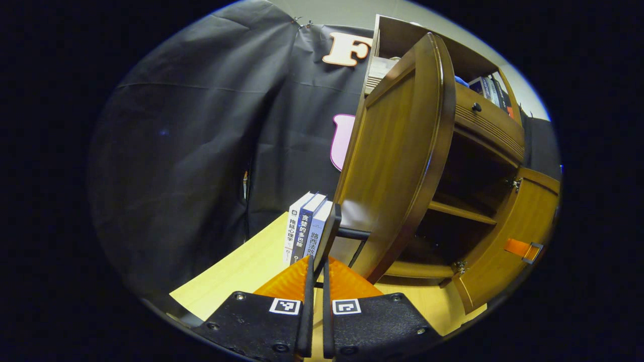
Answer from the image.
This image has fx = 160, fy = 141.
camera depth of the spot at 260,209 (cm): 72
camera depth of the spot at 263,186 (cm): 69
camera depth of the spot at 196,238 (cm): 44
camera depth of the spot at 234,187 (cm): 59
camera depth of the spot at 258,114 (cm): 51
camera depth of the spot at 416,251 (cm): 53
